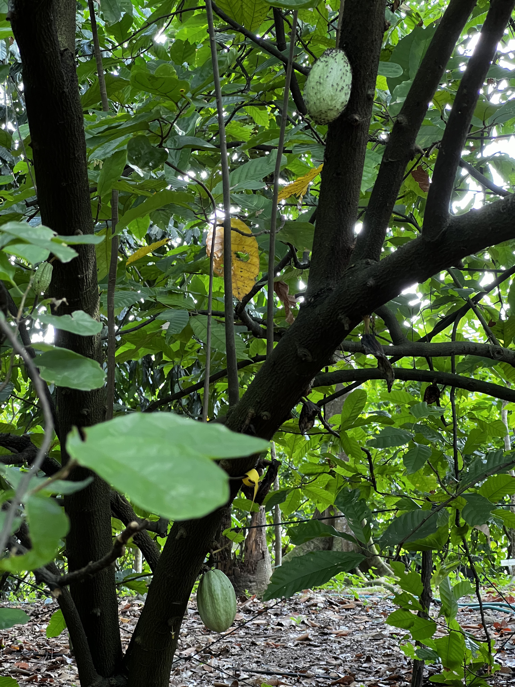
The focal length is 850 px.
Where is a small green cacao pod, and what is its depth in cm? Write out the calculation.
Pixel: (328, 86)
Endpoints: (320, 124), (336, 48)
Size in pixels = √((336 − 320)² + (124 − 48)²) = 78 px
True size ≈ 12.9 cm
Distance = focal length × true size ÷ size in pixels = 850 × 12.9 ÷ 78 = 140.6 cm
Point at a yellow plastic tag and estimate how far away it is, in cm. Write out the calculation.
Pixel: (252, 481)
Endpoints: (251, 470), (251, 506)
Size in pixels = 506 − 470 = 36 px
True size ≈ 6.2 cm
Distance = focal length × true size ÷ size in pixels = 850 × 6.2 ÷ 36 = 146.4 cm
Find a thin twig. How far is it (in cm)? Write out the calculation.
Pixel: (275, 197)
Endpoints: (266, 354), (294, 13)
Size in pixels = √((294 − 266)² + (354 − 13)²) = 342 px
True size ≈ 63.4 cm
Distance = focal length × true size ÷ size in pixels = 850 × 63.4 ÷ 342 = 157.6 cm
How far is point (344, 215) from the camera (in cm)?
156.0
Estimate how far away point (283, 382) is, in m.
1.487
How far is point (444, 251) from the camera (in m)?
1.352
